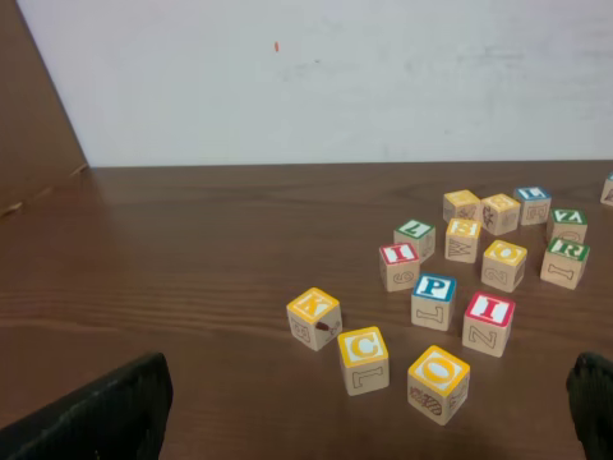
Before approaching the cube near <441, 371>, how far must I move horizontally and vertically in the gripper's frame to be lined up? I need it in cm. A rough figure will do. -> 5 to the right and 12 down
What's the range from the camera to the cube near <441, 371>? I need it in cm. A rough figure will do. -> 26
